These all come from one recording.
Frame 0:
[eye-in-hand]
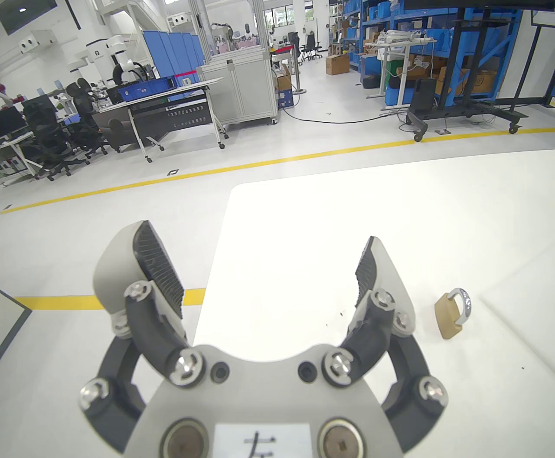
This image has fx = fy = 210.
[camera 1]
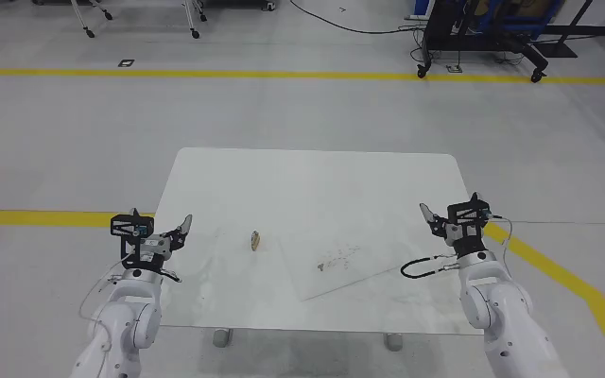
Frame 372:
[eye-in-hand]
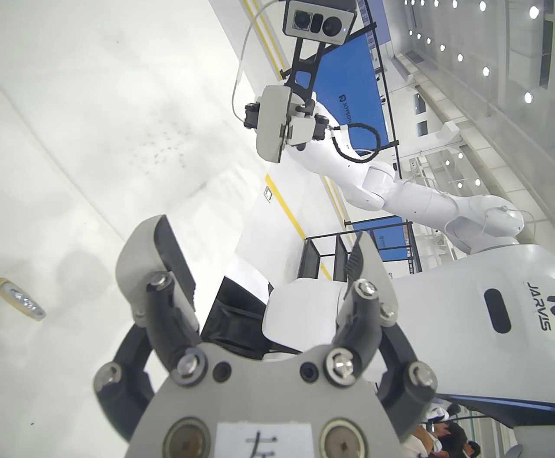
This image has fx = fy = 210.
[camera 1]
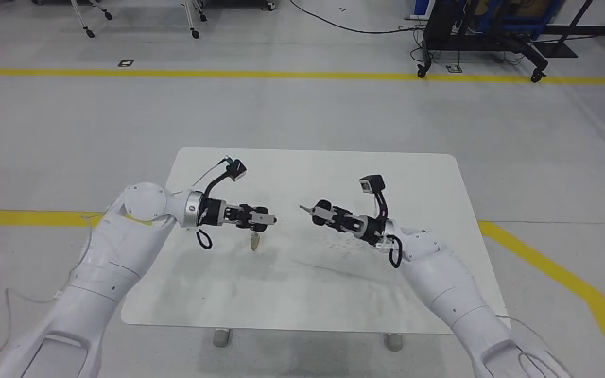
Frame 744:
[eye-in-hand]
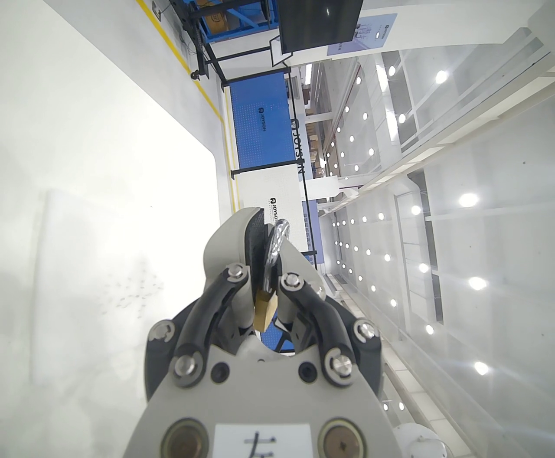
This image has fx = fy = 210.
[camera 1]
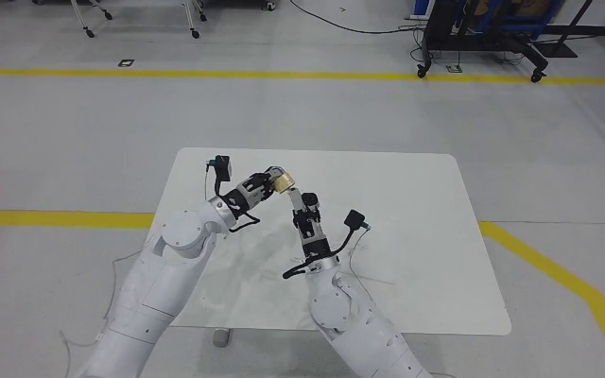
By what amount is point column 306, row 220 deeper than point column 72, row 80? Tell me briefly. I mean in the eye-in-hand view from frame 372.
Around 2.5 meters, I think.
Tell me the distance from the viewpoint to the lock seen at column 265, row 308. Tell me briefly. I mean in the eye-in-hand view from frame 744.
Roughly 0.1 meters.
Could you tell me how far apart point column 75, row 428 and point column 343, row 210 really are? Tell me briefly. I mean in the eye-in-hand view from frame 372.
Just about 4.3 meters.
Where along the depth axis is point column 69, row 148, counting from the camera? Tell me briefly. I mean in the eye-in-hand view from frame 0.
Roughly 3.5 meters from the viewpoint.
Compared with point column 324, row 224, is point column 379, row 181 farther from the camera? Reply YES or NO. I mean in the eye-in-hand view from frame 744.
NO.
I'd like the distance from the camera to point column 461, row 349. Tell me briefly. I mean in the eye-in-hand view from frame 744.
3.7 meters from the camera.
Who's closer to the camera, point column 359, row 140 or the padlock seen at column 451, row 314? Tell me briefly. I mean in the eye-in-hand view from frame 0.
The padlock seen at column 451, row 314 is closer to the camera.
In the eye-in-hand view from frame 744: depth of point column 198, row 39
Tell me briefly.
About 2.0 meters.
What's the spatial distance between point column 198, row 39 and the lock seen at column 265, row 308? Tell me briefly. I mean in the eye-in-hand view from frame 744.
approx 2.9 meters
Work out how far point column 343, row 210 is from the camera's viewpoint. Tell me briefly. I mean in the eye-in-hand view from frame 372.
Somewhere near 4.1 meters.
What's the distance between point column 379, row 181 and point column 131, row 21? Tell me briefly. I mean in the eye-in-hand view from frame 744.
Just about 5.4 meters.
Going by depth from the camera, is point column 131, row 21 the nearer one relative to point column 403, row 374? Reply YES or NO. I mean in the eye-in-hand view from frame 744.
YES.
